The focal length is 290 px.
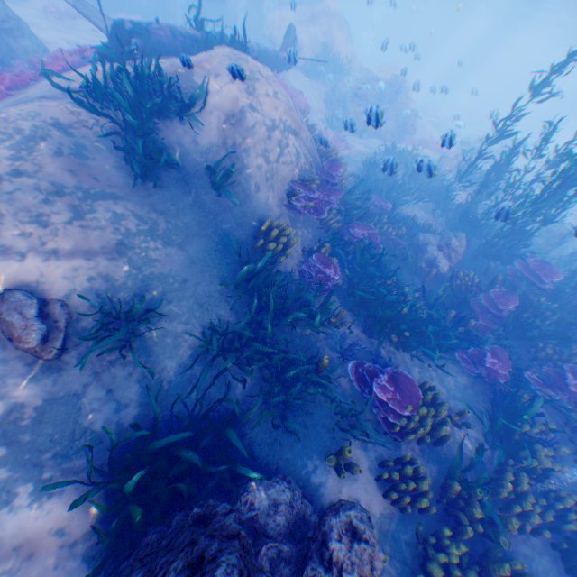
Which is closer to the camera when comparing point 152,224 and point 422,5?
point 152,224

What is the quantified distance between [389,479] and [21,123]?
999cm

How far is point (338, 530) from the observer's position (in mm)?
3656

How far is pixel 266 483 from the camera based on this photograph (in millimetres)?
4469

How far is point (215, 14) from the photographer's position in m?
24.5

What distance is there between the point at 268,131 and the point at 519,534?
10633 millimetres

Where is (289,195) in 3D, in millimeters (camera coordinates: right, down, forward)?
(39, -2676, 8273)

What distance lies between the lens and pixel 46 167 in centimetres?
552

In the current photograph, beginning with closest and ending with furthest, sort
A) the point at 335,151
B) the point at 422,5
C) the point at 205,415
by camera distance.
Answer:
the point at 205,415 < the point at 335,151 < the point at 422,5

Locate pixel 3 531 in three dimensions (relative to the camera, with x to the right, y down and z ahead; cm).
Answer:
(-341, 290, 345)

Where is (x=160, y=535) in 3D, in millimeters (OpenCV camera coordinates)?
(-1462, 2826, 3307)

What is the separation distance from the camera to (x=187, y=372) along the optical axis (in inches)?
217

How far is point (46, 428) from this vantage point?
4.28m

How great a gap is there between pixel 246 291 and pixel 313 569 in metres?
4.76

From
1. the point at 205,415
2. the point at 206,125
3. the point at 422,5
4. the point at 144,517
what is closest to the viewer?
the point at 144,517

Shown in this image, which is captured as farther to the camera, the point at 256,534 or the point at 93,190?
the point at 93,190

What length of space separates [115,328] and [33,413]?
161 cm

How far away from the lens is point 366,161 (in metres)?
15.0

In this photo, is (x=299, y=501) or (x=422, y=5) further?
(x=422, y=5)

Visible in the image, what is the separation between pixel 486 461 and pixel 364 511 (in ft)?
13.4

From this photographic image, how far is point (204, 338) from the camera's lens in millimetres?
5695

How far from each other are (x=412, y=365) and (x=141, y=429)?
249 inches

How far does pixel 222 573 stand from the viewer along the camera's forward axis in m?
2.34
